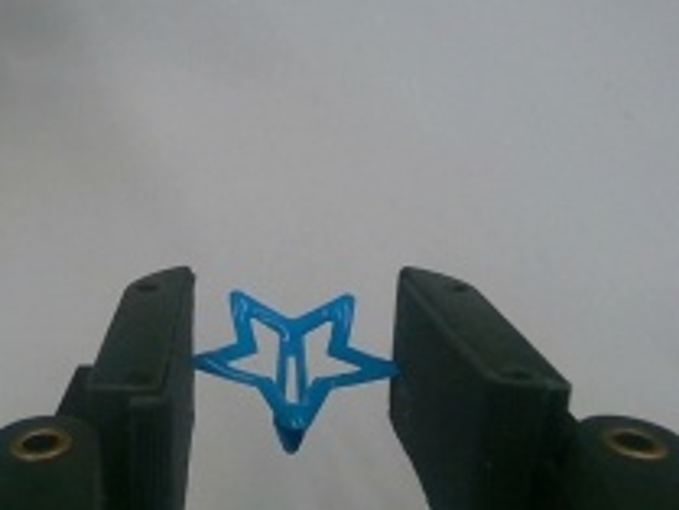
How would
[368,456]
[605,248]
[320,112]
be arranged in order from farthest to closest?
[320,112] > [605,248] > [368,456]

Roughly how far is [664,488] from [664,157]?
263mm

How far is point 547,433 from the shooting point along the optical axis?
0.07 metres

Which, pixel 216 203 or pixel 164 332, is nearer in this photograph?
pixel 164 332

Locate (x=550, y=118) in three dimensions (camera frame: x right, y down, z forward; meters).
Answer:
(0.083, -0.055, 0.304)

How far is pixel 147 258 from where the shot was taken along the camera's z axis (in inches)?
8.54

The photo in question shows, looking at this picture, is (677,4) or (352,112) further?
(677,4)

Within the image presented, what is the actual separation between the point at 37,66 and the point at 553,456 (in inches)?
10.12

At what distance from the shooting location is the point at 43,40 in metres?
0.28

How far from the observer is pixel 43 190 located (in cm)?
22.6

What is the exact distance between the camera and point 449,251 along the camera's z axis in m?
0.24

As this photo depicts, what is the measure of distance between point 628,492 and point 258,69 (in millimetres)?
255

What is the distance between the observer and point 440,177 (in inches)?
10.54

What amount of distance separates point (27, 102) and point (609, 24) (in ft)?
0.88

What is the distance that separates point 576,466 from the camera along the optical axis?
6.7 cm

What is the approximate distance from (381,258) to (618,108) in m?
0.14

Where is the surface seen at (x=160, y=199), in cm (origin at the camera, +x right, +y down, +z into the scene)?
(-6.1, -1.9, 23.3)

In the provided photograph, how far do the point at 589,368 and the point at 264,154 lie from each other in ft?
0.42

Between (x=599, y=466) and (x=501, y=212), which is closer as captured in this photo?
(x=599, y=466)

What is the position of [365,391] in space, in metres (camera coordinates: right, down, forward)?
(0.007, 0.039, 0.202)

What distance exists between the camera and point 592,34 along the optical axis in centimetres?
35.3

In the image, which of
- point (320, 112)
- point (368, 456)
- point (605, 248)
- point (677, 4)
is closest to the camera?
point (368, 456)

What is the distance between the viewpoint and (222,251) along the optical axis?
22.4 cm
